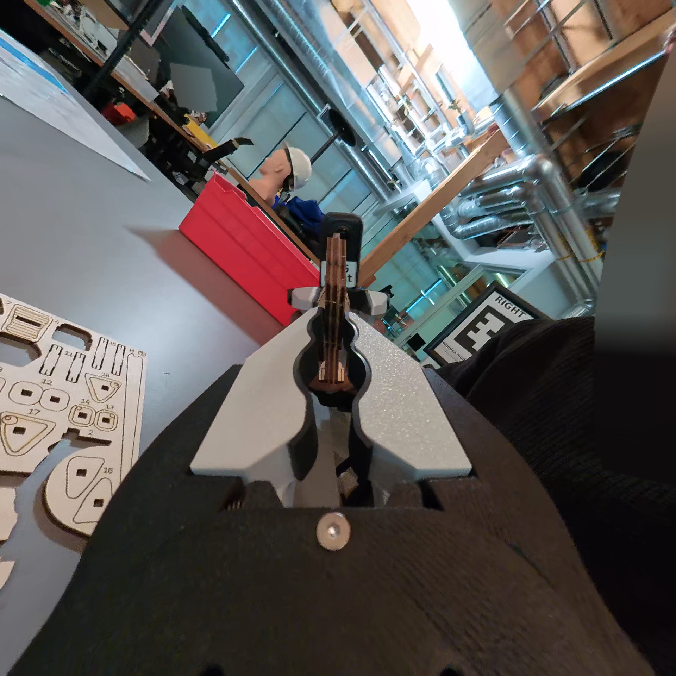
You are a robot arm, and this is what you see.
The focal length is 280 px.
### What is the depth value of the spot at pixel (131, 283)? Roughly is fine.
Around 24 centimetres.

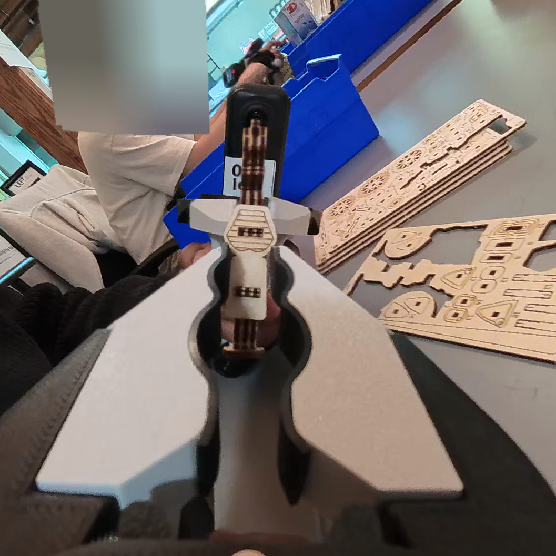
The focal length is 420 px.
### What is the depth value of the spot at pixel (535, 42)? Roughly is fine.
Around 42 centimetres.

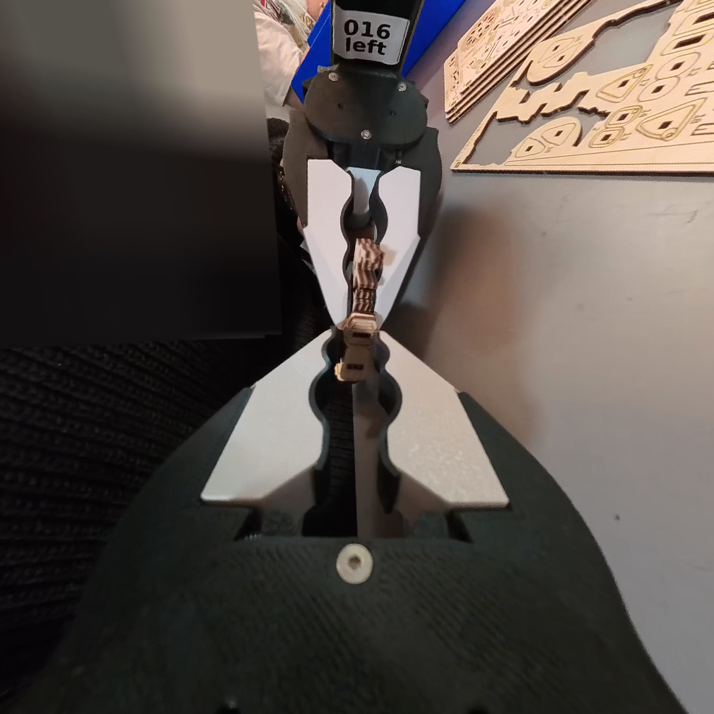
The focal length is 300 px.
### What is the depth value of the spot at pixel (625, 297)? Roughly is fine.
Around 11 centimetres.

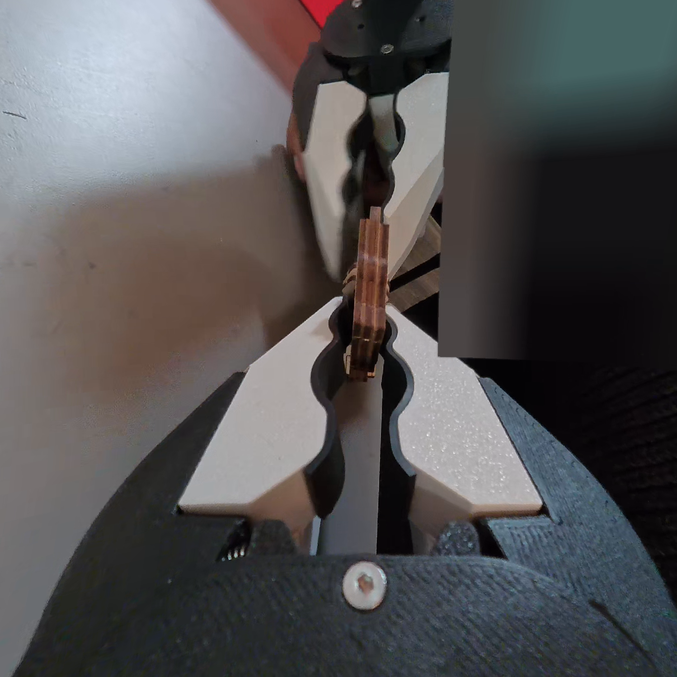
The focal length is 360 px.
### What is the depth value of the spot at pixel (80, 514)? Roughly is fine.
Around 9 centimetres.

